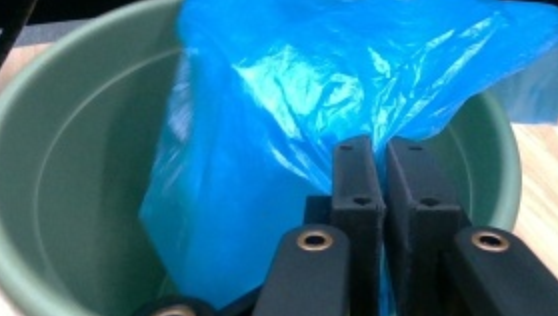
distance from camera to the spot at pixel (159, 49) (cm): 24.9
larger camera distance the spot at pixel (405, 17) or the spot at pixel (435, 99): spot at pixel (405, 17)
the spot at pixel (317, 135) depth (from camera) (cm): 13.3
foreground pick, the spot at pixel (211, 255) vs the spot at pixel (453, 273): spot at pixel (453, 273)
camera-to-spot at pixel (517, 233) distance (cm): 37.4
